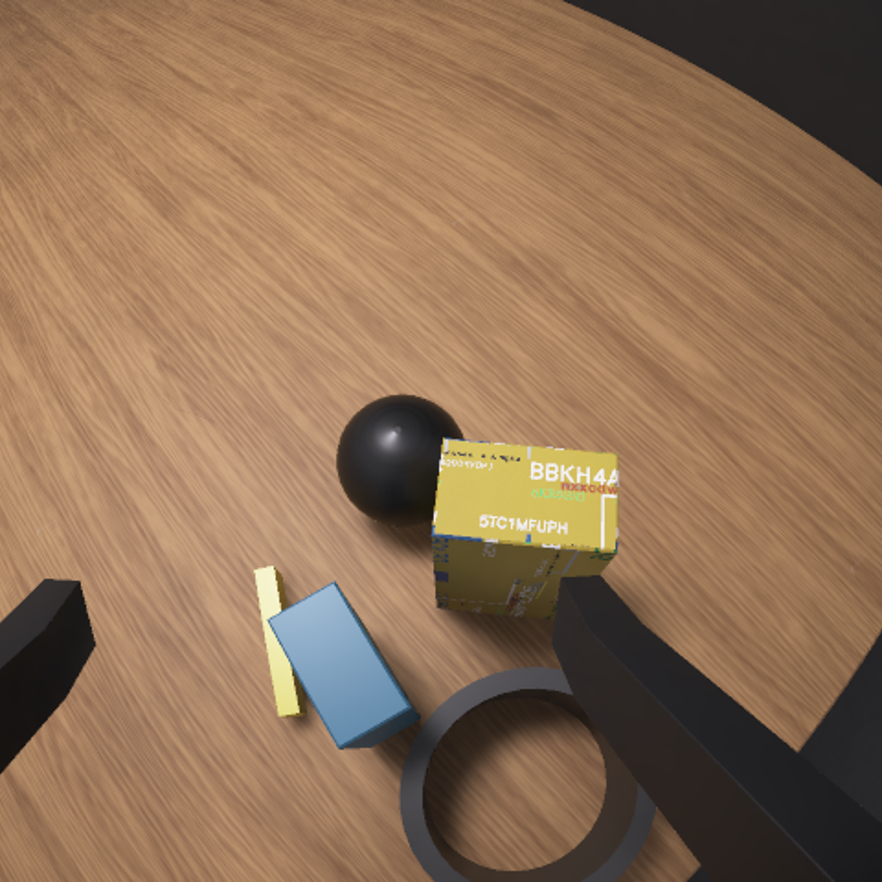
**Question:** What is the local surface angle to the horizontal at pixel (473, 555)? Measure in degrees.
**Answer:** 90

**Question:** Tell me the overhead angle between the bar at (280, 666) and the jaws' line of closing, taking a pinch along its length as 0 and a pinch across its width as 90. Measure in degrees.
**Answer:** 79

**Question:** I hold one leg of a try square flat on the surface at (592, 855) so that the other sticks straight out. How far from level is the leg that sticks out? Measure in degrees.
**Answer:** 0

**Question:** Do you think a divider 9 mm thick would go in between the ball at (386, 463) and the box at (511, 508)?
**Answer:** no

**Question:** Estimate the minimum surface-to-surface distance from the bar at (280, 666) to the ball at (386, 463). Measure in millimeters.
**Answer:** 44

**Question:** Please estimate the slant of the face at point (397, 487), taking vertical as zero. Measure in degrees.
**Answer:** 42

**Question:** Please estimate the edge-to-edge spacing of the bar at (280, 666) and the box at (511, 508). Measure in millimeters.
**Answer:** 65

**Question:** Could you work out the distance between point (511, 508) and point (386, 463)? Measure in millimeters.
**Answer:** 76

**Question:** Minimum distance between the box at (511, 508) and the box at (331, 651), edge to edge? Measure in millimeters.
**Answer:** 31

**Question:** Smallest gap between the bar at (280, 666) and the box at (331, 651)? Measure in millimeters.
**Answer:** 10

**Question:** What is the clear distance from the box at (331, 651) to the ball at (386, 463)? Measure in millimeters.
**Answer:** 42

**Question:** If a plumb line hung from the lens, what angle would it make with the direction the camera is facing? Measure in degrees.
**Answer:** 26

